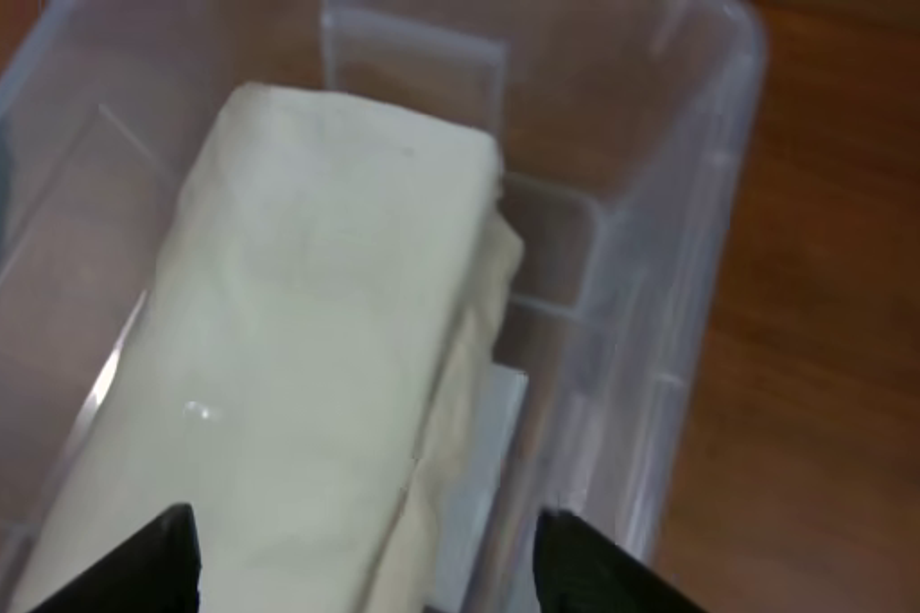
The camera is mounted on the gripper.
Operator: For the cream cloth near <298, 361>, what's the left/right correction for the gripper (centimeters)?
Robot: Left 3.7 centimeters.
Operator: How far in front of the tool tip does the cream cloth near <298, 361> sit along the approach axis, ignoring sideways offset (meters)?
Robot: 0.152 meters.
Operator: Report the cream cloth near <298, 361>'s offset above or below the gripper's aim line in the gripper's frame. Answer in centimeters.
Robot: Down 5.1 centimeters.
